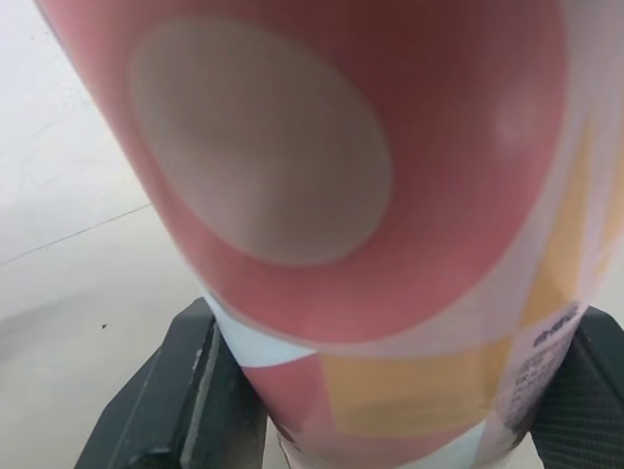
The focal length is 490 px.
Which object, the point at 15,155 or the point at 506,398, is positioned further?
the point at 15,155

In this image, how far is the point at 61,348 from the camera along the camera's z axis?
0.137m

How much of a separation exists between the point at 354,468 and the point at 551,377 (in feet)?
0.101

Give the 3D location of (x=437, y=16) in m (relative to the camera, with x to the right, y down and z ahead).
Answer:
(0.010, -0.017, 0.038)

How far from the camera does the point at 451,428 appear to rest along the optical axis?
2.36 inches

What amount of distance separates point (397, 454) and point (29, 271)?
0.144m

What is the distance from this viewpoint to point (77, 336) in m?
0.139

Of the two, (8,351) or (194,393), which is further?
(8,351)

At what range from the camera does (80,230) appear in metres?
0.171

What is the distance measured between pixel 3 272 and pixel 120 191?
0.151 ft

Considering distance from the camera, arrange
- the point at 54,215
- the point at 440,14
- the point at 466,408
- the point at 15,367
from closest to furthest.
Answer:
the point at 440,14 < the point at 466,408 < the point at 15,367 < the point at 54,215

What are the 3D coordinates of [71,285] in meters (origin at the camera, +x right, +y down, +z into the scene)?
(-0.075, 0.016, 0.154)

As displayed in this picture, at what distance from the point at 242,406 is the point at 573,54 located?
5.7 centimetres

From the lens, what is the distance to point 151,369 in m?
0.063

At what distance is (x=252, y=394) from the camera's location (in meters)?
0.071

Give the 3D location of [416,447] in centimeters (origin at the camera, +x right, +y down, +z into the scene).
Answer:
(1.4, 2.8, 6.2)

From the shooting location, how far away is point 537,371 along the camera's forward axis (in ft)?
0.198

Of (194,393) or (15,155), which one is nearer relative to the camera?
(194,393)

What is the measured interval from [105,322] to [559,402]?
0.119 m

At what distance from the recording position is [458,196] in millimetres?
48

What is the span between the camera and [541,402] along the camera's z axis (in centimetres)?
7.0

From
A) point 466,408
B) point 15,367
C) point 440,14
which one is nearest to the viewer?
point 440,14

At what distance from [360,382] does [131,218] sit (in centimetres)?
13.5
